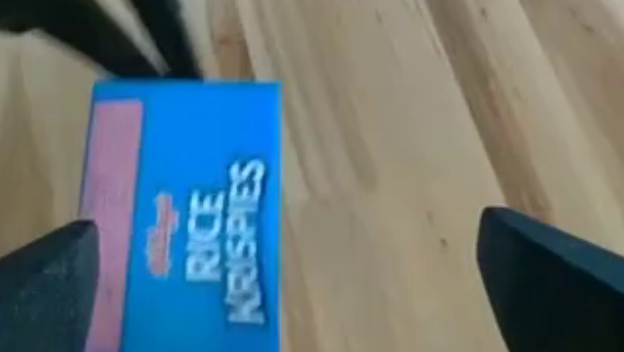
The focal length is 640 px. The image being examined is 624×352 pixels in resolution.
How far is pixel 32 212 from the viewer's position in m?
0.25

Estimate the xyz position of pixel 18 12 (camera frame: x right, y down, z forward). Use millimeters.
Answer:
(-81, -45, 162)

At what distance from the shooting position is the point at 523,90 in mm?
292

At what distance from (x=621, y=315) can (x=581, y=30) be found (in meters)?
0.26

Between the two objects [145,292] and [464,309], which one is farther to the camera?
[464,309]

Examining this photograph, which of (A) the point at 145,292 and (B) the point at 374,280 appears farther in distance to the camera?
(B) the point at 374,280

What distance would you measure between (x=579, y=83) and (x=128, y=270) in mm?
234

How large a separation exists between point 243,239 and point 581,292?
0.241 ft

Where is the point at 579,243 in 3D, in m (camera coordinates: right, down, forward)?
(0.037, 0.009, 0.095)

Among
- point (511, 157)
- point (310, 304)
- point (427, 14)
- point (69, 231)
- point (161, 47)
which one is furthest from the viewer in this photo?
point (427, 14)

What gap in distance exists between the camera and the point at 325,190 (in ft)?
0.87

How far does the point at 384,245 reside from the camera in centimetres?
26.0

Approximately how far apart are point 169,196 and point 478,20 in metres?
0.21

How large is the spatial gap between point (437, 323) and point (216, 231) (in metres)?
0.14

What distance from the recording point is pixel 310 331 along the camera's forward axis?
9.60 inches

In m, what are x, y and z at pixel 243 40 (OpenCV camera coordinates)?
(-0.032, -0.063, 0.288)

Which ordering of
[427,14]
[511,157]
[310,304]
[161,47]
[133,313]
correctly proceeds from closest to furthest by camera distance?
[133,313] → [161,47] → [310,304] → [511,157] → [427,14]

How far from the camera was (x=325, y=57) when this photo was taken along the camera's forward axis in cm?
28.8

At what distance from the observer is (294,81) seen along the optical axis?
0.28 m

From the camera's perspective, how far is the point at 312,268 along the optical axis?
253 millimetres

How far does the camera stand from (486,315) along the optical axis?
0.833 ft

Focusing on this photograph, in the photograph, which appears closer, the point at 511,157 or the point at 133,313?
the point at 133,313

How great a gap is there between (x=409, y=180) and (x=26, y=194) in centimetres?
15.9
